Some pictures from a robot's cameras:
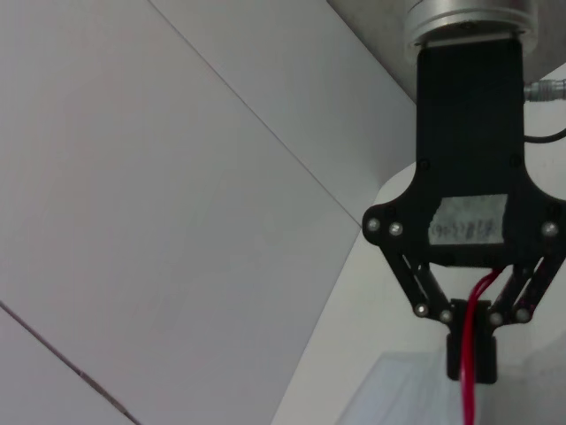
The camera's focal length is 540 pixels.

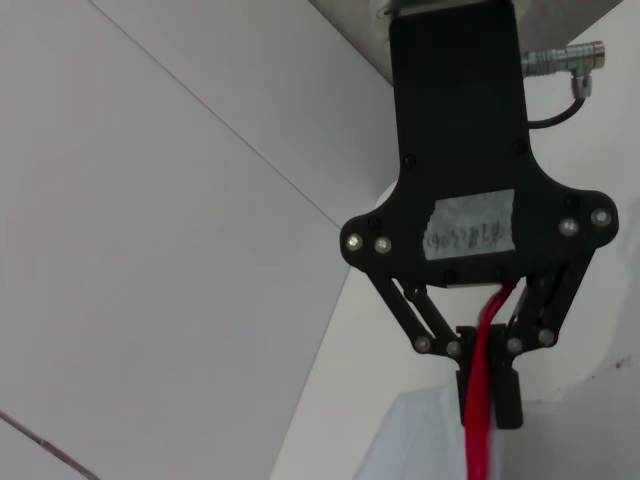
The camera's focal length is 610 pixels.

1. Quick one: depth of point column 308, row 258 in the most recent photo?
21.9 in
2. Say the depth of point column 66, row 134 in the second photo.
17.9 in
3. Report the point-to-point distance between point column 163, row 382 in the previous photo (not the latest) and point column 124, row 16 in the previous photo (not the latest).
12.4 in
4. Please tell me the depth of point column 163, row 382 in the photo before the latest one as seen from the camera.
16.7 in
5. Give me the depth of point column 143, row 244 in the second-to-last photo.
17.4 in
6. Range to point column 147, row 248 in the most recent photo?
18.6 in
